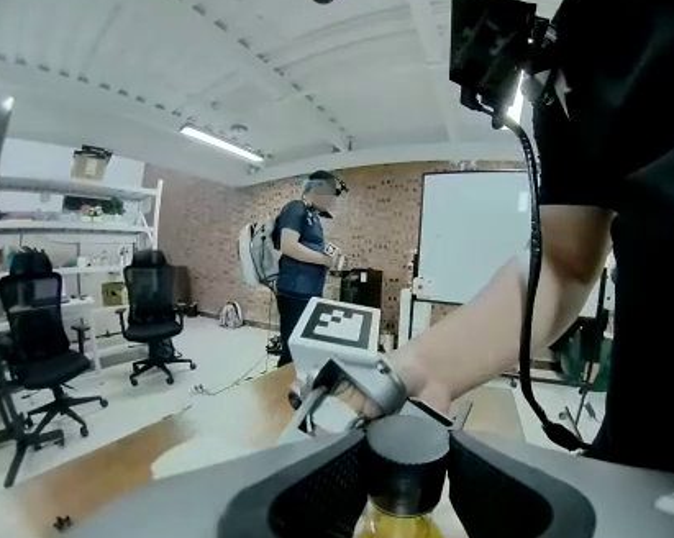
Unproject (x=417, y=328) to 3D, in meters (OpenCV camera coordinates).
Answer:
(0.880, 0.662, 2.599)

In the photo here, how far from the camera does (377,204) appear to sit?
3.357 metres

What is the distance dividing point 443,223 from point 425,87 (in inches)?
69.18

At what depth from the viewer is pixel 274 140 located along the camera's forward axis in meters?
3.876

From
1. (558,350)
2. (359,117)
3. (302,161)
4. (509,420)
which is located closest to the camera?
(509,420)

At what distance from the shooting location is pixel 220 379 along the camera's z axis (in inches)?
85.50

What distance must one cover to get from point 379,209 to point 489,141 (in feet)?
5.554

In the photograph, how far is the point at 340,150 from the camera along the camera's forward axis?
3.608 metres

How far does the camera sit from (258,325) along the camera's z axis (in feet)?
14.081

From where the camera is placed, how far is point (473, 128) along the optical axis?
271.2 cm

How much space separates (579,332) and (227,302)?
5.256m

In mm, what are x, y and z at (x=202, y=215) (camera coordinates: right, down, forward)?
(-2877, -1170, 5340)

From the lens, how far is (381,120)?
3036 millimetres

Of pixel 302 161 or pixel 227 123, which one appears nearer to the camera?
pixel 227 123

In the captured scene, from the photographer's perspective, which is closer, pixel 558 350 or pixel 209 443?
pixel 209 443

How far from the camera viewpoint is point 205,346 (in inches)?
122.84

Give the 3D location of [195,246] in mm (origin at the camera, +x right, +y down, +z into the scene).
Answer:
(-3032, -531, 5359)

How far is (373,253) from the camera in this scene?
3.328 meters

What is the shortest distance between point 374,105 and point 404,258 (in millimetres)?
1891

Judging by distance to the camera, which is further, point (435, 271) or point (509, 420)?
point (435, 271)

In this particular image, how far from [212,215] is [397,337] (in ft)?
14.627

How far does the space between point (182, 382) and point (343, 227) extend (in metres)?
2.660

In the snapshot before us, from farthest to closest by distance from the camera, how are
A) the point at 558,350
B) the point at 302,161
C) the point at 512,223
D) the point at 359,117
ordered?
the point at 302,161 → the point at 359,117 → the point at 558,350 → the point at 512,223
